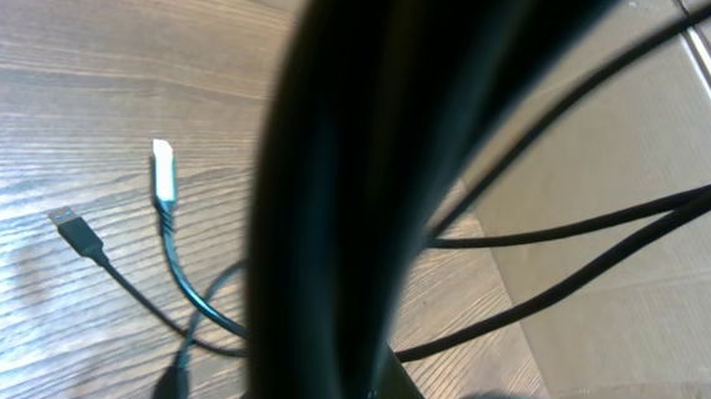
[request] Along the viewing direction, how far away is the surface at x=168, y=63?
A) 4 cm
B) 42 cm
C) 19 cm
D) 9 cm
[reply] B
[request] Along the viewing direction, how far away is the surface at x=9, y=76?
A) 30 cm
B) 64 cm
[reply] A
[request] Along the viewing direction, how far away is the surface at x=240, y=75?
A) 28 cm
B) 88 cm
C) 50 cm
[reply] C
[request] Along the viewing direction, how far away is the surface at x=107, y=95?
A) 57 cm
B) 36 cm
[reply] B
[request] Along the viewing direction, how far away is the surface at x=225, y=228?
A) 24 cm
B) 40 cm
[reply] B
